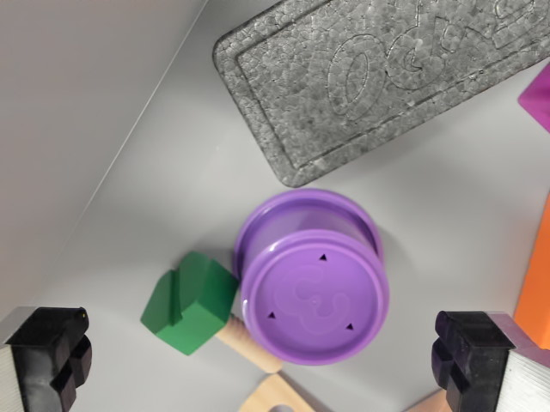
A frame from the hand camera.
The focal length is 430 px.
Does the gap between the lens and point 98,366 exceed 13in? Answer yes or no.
no
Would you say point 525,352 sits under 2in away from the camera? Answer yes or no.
no
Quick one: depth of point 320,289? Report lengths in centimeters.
about 14.1cm
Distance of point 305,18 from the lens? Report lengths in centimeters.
about 12.7cm
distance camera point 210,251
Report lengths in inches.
about 6.7in
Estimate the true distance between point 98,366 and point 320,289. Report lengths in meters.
about 0.106m
